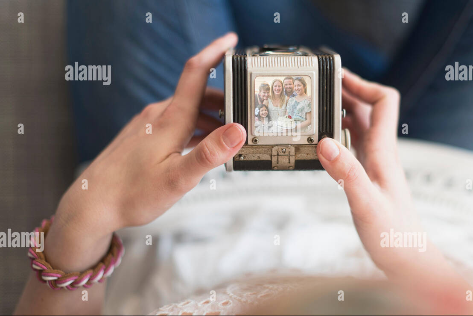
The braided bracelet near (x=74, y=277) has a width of 0.07 m.
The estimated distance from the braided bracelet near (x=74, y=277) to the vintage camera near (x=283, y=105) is 0.23 m.
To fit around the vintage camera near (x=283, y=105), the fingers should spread 0.08 m.
